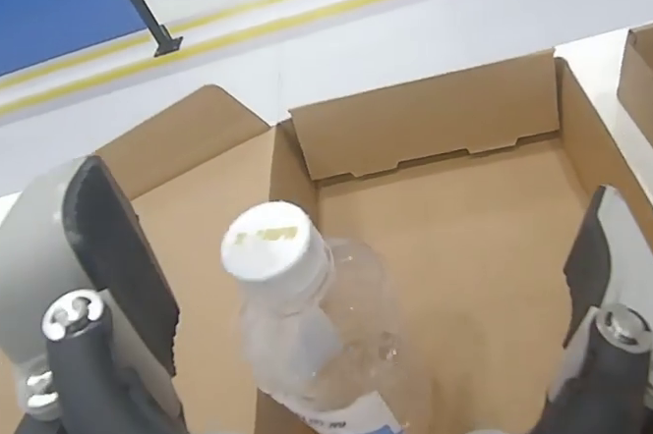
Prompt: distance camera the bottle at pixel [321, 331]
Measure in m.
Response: I'd estimate 0.157 m.

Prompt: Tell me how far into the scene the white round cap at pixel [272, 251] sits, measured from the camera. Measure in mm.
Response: Somewhere near 140 mm.

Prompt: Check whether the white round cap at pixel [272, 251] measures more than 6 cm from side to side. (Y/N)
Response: N

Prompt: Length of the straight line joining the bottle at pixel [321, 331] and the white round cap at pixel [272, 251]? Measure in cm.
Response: ~3.7 cm

